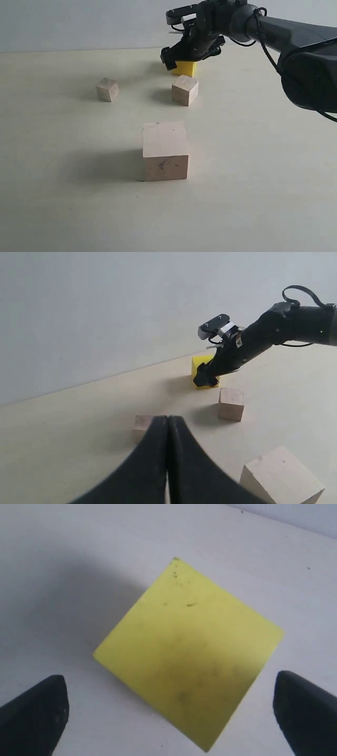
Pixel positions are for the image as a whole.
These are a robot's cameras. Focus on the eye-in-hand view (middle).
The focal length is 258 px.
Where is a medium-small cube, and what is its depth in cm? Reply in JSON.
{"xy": [232, 404], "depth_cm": 54.3}
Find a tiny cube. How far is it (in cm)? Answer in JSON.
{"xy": [141, 425], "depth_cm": 51.1}
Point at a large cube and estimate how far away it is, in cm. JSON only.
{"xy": [281, 481], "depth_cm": 37.4}
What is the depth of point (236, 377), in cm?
69.0
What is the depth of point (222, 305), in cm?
73.1
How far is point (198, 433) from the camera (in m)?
0.54
